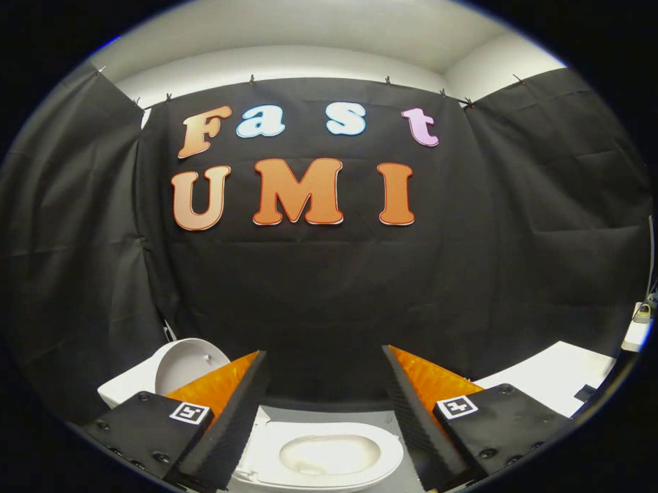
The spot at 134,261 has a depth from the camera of 871 mm.
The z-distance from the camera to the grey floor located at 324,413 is 1056 mm.
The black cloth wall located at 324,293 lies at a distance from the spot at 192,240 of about 703 mm.
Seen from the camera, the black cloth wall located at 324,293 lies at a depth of 999 mm.
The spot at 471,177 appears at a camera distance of 1100 mm.
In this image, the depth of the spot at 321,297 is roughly 999 mm.
